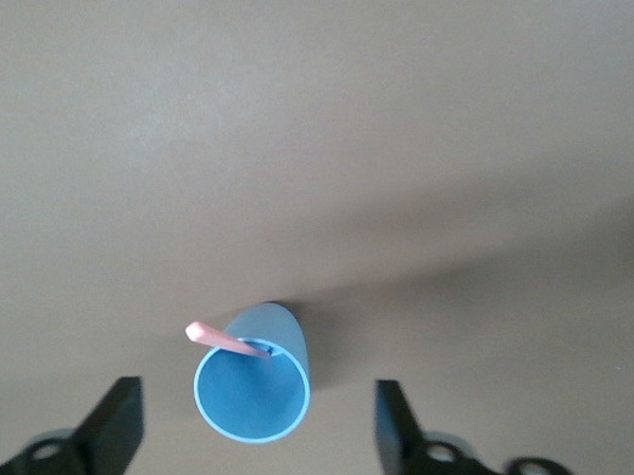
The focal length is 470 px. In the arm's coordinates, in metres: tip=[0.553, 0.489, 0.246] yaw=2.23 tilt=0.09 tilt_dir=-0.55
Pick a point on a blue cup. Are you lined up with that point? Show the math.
Blue cup: pixel (251, 400)
Where the gripper would land: (304, 253)
Error right in the image ≈ -0.039 m
Error up in the image ≈ -0.105 m
Image right, in the arm's axes = (cos(yaw), sin(yaw)) = (cos(2.23), sin(2.23)) = (-0.612, 0.790)
Image up, in the arm's axes = (-sin(yaw), cos(yaw)) = (-0.790, -0.612)
Move = error right * image right + error up * image up = -0.039 * (-0.612, 0.790) + (-0.105) * (-0.790, -0.612) = (0.107, 0.033) m
Target = tip + move = (0.553, 0.489) + (0.107, 0.033) = (0.660, 0.522) m
Length of the move = sqrt(0.107^2 + 0.033^2) = 0.112 m
Lined up (within 0.02 m)? 0.112 >= 0.02, so no
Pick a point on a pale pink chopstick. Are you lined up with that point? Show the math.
Pale pink chopstick: pixel (203, 334)
Where the gripper would land: (304, 253)
Error right in the image ≈ -0.049 m
Error up in the image ≈ -0.016 m
Image right, in the arm's axes = (cos(yaw), sin(yaw)) = (cos(2.23), sin(2.23)) = (-0.612, 0.790)
Image up, in the arm's axes = (-sin(yaw), cos(yaw)) = (-0.790, -0.612)
Move = error right * image right + error up * image up = -0.049 * (-0.612, 0.790) + (-0.016) * (-0.790, -0.612) = (0.043, -0.029) m
Target = tip + move = (0.553, 0.489) + (0.043, -0.029) = (0.596, 0.460) m
Length of the move = sqrt(0.043^2 + (-0.029)^2) = 0.052 m
Lined up (within 0.02 m)? 0.052 >= 0.02, so no
